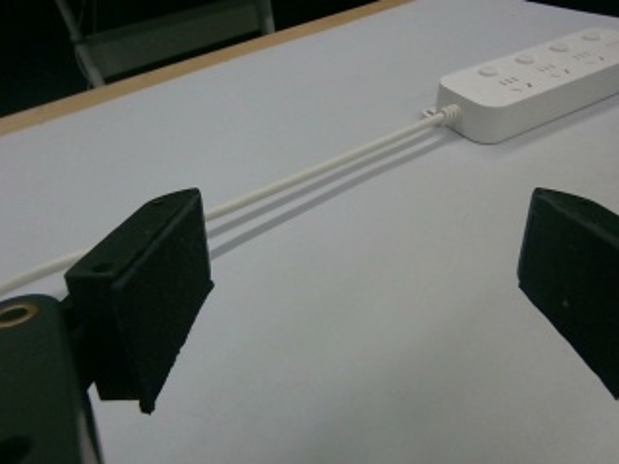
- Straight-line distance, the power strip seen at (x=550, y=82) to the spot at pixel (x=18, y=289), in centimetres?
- Roughly 39.2 centimetres.
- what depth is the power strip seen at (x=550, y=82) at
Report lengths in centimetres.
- Its depth is about 31.6 centimetres.
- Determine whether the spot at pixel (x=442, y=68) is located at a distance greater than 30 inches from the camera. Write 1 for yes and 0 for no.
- 0
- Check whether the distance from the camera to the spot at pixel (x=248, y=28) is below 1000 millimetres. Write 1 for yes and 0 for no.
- 0
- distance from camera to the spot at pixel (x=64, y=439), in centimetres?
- It's 4.8 centimetres away.
